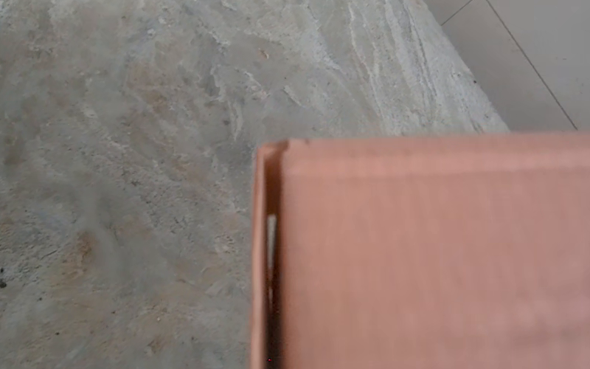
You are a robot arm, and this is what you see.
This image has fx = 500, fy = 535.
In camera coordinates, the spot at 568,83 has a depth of 25.6 inches.
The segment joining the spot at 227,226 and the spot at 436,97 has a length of 13.3 inches.
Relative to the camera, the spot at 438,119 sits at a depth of 21.7 inches.
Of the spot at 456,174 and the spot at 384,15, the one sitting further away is the spot at 384,15.
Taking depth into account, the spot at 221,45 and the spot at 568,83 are 19.3 inches apart.
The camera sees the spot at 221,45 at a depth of 15.4 inches.
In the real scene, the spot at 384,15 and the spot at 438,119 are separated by 5.3 inches, point to point.
